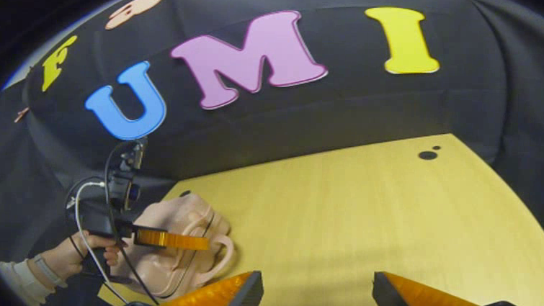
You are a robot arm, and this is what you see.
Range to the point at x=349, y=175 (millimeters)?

563

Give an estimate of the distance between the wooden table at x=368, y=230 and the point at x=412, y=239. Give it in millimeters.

93

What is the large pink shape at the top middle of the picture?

A letter M.

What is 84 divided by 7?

84 divided by 7 is 12.

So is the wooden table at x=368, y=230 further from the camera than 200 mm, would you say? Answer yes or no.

Yes

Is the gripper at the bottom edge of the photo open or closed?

It is open.

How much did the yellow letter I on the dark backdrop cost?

The photo doesn't show what the letter cost, so I can't tell.

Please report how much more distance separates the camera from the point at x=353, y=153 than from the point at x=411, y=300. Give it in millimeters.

593

